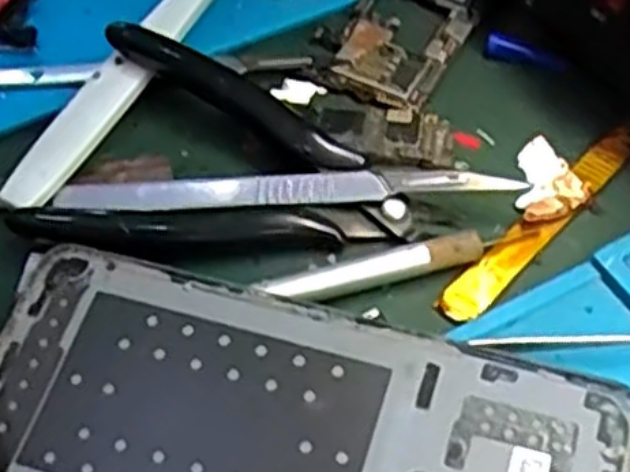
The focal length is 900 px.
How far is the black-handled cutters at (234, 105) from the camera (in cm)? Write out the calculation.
Opposite edges: (10, 228), (386, 228)
Real size ≈ 10.8 cm
Size in the image = 386 − 10 = 376 px
Distance = focal length × real size ÷ size in the image = 900 × 10.8 ÷ 376 = 25.9 cm
